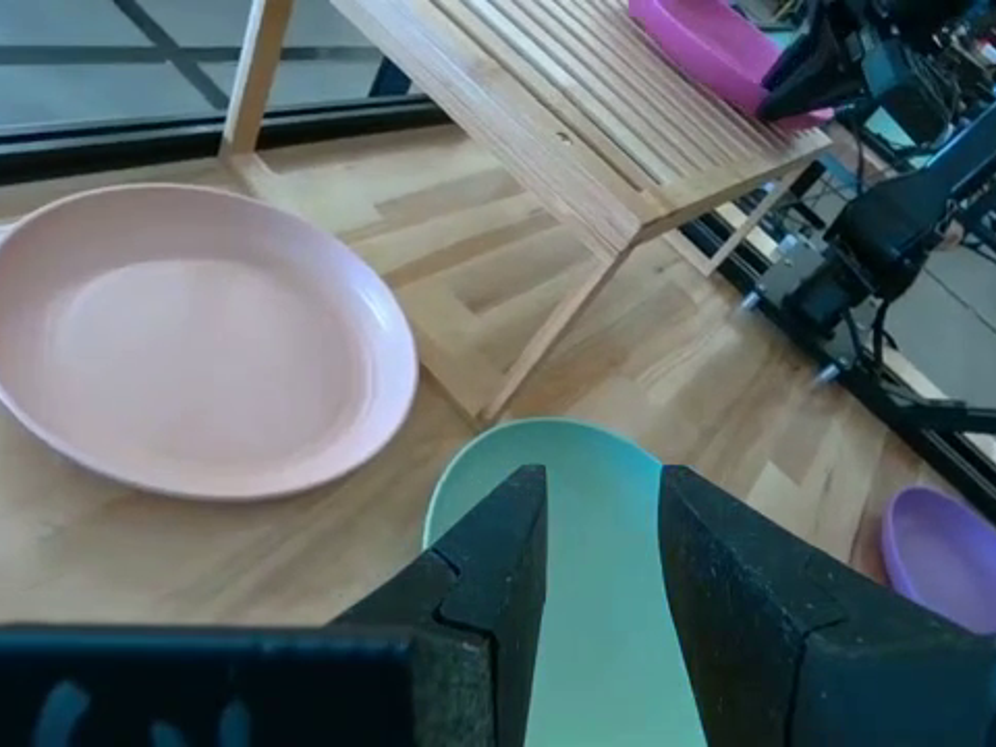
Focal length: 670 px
Q: Is the gripper going to be short of the pink plate at (194, 335) even after moving 10 cm in the direction it points? (Y/N)
A: Y.
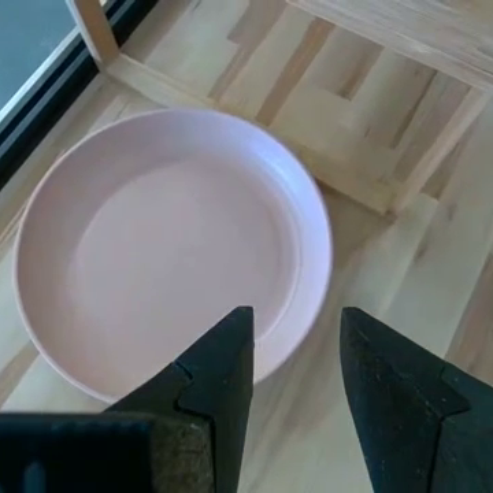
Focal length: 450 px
Q: Is the gripper going to be short of the pink plate at (175, 226) even after moving 10 cm in the direction it points? (Y/N)
A: Y.
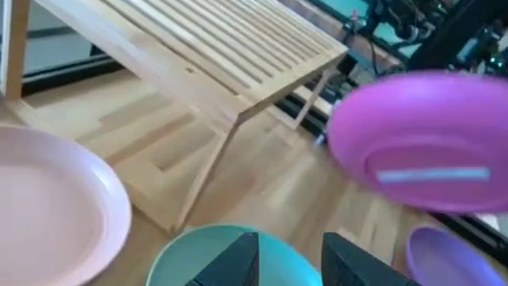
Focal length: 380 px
Q: Is the gripper going to be short of the pink plate at (457, 139) even after moving 30 cm in the direction it points? (Y/N)
A: N.
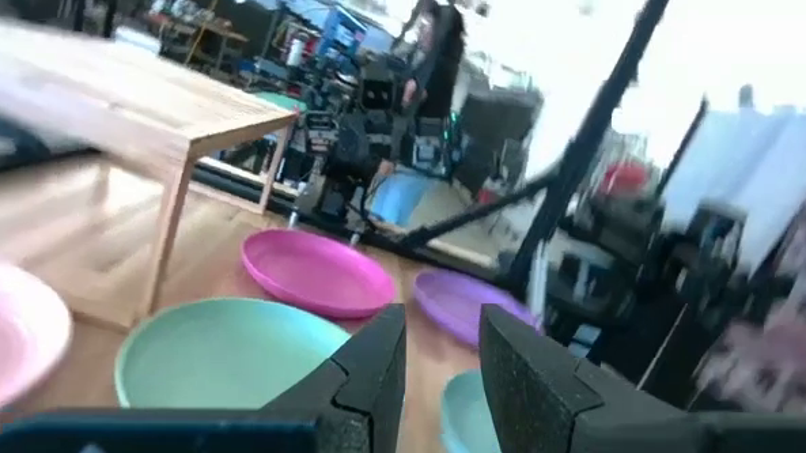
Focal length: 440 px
Q: Is the gripper going to be short of the mint green plate at (216, 354) even after moving 40 cm in the direction it points? (Y/N)
A: N.
